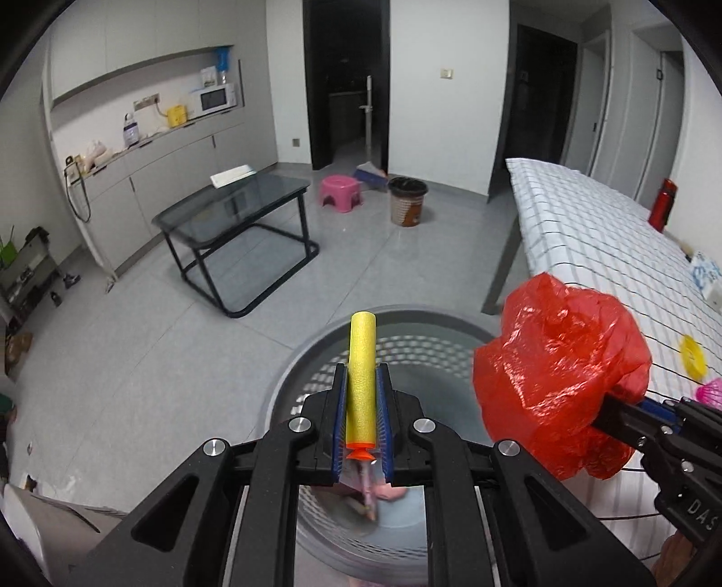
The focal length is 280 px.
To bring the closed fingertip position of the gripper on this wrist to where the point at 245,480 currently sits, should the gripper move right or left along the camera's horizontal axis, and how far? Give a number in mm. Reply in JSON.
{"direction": "left", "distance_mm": 34}

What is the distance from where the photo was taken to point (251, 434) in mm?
853

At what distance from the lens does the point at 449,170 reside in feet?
6.820

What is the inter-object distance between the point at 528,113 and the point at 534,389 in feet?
12.322

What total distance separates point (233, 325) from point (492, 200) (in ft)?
7.266

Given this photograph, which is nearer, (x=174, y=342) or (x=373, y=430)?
(x=373, y=430)

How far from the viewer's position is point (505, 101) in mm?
1494

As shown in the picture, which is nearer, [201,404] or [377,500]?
[377,500]

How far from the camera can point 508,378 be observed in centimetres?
9.7

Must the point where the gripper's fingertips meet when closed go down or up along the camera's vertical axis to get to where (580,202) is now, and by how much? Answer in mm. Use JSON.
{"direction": "up", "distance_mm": 284}

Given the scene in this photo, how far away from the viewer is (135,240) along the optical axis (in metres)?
1.519

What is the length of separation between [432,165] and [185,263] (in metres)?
2.066

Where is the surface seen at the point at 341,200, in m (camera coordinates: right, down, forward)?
(-0.143, -0.720, 1.856)

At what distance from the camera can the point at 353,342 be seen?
134 millimetres

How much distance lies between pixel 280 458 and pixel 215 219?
4.068 feet

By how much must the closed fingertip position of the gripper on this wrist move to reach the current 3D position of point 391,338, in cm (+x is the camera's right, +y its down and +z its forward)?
(3.4, 0.5, 17.7)

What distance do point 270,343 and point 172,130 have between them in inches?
72.53

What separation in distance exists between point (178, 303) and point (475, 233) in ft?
6.239

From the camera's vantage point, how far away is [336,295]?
4.371 feet

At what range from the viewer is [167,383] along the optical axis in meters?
0.965

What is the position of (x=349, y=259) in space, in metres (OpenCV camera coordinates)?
(-0.073, -0.236, 1.522)

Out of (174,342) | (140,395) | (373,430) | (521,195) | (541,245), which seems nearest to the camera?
(373,430)

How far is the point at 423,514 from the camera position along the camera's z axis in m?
0.328

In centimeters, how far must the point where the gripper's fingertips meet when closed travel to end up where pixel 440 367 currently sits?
22.3

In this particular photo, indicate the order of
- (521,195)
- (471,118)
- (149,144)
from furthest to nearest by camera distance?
(471,118) → (149,144) → (521,195)

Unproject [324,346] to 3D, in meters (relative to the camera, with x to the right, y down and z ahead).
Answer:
(-0.037, 0.043, 0.271)

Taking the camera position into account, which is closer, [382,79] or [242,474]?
[242,474]
